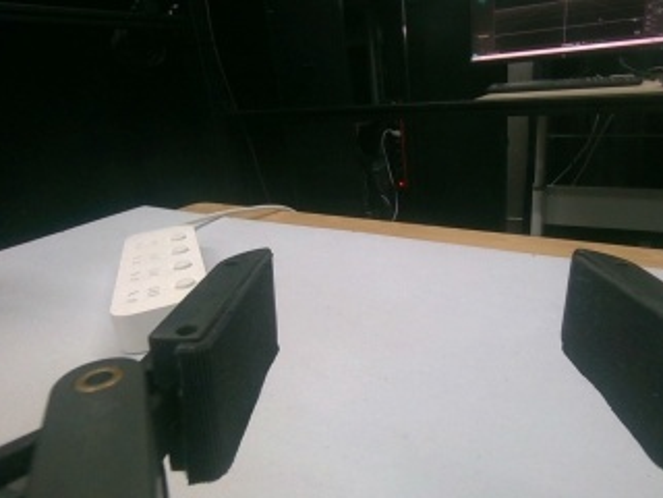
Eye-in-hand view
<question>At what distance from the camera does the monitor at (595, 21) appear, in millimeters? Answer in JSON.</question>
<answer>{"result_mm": 1326}</answer>
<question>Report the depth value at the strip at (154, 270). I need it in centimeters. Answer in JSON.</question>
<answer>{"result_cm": 38.9}</answer>
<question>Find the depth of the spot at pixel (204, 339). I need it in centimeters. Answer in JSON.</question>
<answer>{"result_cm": 6.7}</answer>
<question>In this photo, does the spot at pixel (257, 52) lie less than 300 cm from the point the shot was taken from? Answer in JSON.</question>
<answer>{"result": true}</answer>
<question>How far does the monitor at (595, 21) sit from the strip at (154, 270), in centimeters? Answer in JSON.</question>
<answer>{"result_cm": 153.1}</answer>
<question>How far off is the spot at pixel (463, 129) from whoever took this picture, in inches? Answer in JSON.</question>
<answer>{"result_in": 74.0}</answer>
